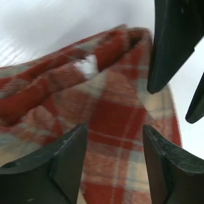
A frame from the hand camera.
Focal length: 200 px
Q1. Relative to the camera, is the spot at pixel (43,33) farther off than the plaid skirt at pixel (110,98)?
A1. Yes

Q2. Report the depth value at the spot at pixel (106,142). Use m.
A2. 0.187 m

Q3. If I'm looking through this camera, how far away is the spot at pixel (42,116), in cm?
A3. 16.9 cm

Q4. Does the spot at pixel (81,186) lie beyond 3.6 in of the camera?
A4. Yes

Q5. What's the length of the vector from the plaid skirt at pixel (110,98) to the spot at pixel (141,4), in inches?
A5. 6.9 in

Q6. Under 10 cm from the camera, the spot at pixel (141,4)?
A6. No

